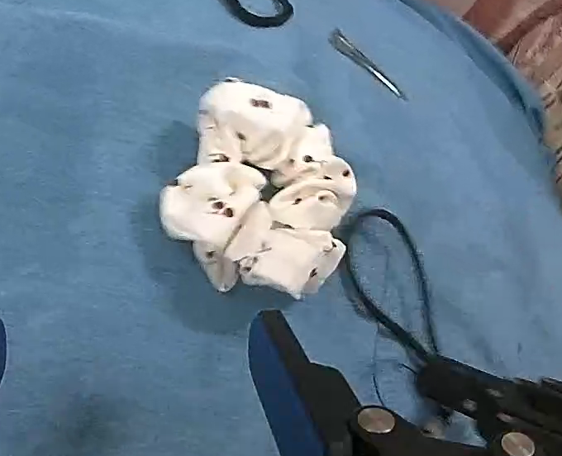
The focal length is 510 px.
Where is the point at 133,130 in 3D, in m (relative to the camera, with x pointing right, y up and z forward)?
(-0.058, 0.039, 0.194)

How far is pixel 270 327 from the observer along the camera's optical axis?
0.111 metres

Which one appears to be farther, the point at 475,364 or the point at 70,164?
the point at 475,364

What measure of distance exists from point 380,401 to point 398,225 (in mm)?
110

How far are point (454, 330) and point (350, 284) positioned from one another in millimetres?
97

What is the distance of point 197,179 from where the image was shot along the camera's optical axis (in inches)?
7.15

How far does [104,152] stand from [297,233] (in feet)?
0.257

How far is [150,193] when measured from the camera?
0.187m

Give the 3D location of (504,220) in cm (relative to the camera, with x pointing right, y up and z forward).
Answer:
(20.7, 0.3, 43.2)

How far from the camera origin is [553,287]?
0.456m

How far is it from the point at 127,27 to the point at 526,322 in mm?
364

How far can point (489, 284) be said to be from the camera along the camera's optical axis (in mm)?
359

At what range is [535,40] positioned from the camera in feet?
2.295

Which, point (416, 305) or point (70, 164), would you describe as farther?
point (416, 305)

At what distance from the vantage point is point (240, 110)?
192 millimetres

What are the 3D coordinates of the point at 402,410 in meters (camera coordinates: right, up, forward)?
(0.064, -0.089, 0.237)

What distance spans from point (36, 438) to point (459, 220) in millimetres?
323

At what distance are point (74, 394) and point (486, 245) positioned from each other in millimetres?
334

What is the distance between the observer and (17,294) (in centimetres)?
13.6

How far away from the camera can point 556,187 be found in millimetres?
666

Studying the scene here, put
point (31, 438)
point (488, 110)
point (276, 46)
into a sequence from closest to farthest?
point (31, 438) < point (276, 46) < point (488, 110)

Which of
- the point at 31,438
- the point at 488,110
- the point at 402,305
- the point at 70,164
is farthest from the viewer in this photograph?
the point at 488,110

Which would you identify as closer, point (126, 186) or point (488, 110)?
point (126, 186)
